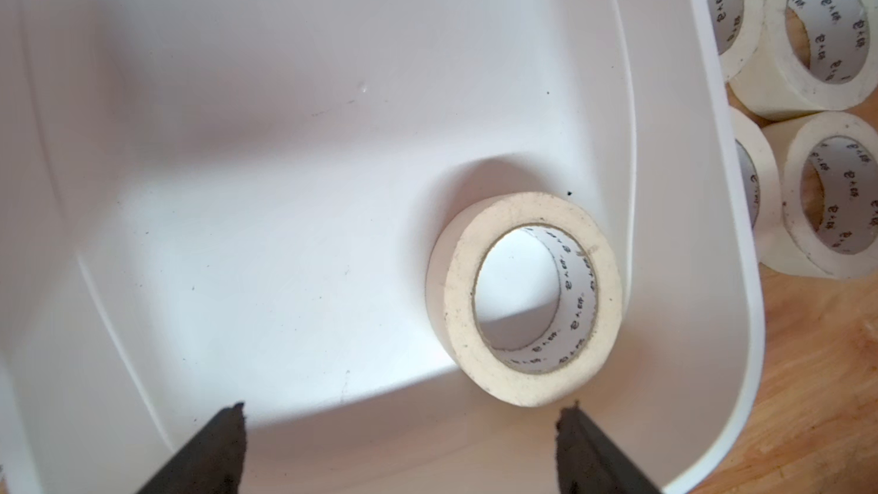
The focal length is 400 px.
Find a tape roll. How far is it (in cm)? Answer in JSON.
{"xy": [532, 373], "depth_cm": 22.4}
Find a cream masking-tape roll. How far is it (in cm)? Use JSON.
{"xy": [834, 143], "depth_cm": 29.8}
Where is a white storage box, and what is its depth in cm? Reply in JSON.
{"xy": [230, 67], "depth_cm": 23.5}
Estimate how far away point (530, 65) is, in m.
0.272
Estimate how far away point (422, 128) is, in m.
0.255
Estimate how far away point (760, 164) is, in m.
0.270
